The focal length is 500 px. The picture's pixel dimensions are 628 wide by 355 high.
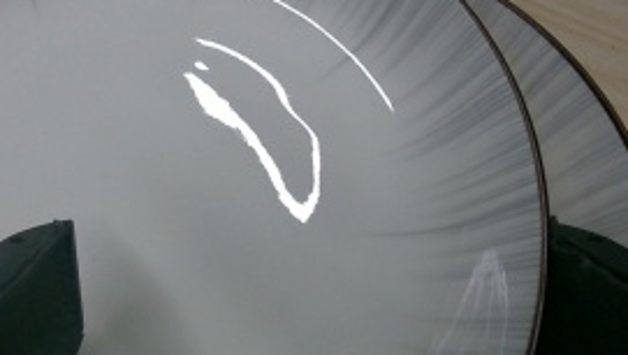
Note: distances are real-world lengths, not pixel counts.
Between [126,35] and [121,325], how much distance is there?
0.278 ft

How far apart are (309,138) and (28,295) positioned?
0.072 metres

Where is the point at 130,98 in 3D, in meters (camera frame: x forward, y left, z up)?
(0.131, 0.049, 0.021)

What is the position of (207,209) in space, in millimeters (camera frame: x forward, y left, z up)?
(110, 24, -7)

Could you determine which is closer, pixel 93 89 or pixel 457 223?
pixel 457 223

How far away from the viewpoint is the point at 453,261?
101mm

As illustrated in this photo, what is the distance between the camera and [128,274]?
102 mm

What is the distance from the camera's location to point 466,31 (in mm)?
109

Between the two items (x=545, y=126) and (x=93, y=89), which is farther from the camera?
(x=93, y=89)

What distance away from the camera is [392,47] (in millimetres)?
115

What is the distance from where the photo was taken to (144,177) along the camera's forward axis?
11.5cm

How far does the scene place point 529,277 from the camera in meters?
0.089

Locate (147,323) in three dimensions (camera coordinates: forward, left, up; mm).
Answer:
(97, 34, -30)

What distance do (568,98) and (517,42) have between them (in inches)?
0.59

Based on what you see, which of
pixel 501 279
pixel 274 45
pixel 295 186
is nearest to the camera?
pixel 501 279

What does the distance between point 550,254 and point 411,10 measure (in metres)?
0.057

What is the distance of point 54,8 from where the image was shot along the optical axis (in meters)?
0.140

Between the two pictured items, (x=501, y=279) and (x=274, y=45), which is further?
(x=274, y=45)

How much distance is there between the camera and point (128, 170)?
0.384ft

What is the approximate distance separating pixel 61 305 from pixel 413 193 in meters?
0.071

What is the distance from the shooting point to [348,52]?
0.406ft

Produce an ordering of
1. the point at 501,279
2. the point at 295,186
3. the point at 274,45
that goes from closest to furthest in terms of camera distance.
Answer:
1. the point at 501,279
2. the point at 295,186
3. the point at 274,45

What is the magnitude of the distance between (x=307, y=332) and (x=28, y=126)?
93mm
